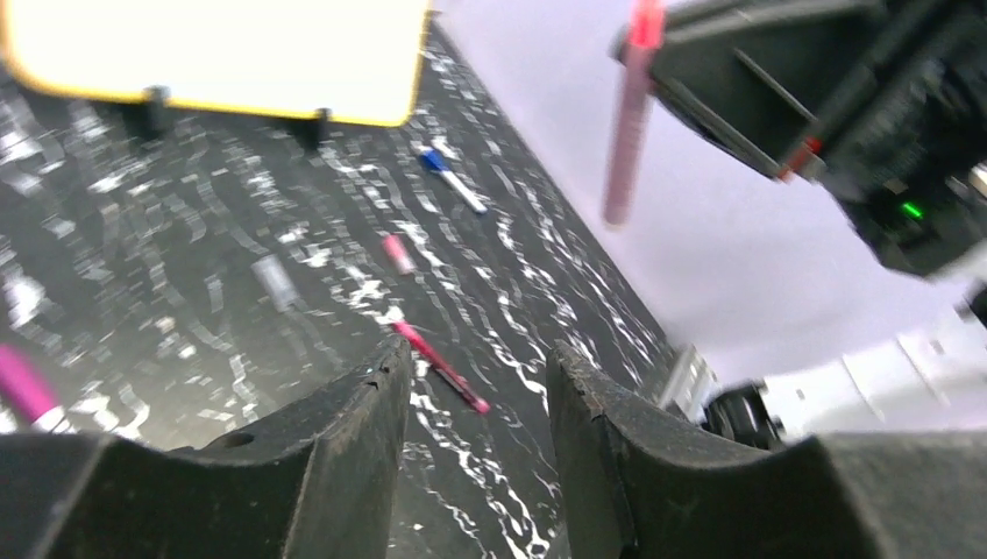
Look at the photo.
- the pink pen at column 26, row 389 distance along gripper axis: 3.6cm.
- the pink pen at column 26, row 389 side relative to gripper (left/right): Left.
